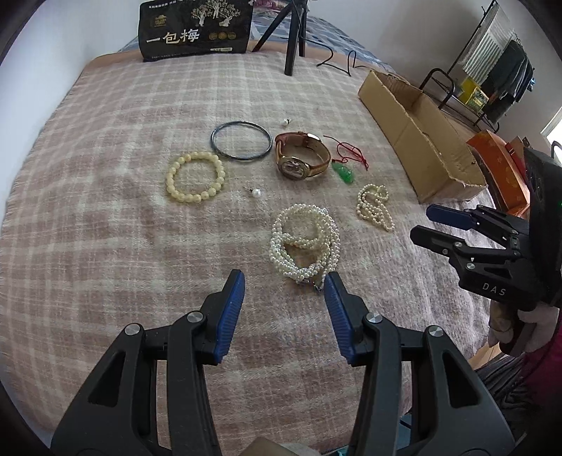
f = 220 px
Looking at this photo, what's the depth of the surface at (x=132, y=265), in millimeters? 145mm
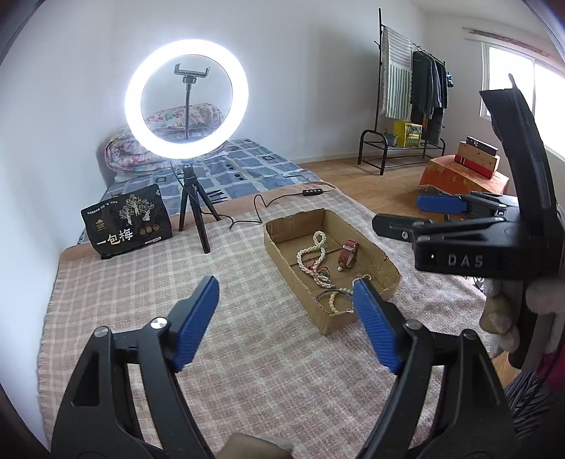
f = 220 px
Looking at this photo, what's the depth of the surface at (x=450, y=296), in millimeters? 336mm
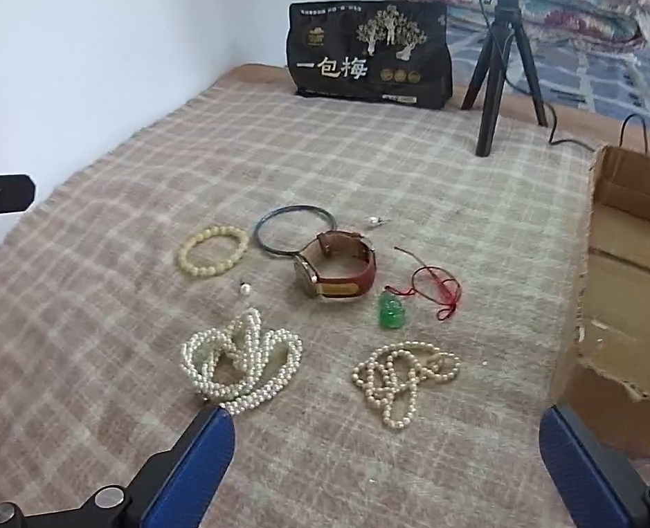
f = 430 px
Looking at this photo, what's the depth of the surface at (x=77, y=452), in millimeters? 226mm
